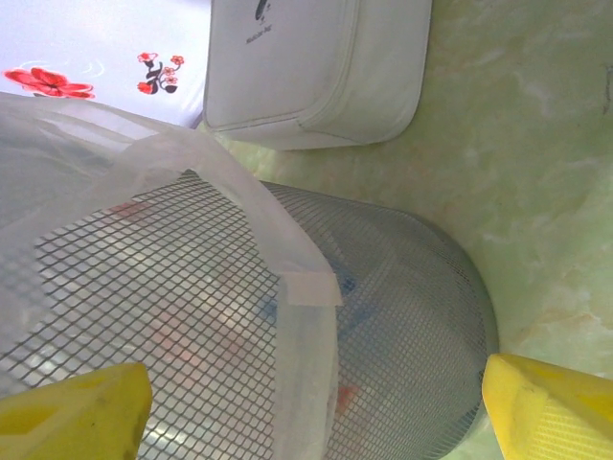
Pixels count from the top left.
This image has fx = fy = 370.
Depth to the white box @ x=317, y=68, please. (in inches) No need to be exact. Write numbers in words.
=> eleven inches
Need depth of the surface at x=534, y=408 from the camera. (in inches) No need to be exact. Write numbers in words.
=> three inches
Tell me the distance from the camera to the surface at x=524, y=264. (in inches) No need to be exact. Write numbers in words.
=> ten inches
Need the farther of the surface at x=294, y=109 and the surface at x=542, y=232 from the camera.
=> the surface at x=294, y=109
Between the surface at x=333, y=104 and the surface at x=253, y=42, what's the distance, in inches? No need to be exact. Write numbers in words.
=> six inches
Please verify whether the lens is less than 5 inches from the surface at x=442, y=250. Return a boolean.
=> false
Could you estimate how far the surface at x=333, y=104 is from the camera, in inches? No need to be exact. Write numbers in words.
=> eleven inches
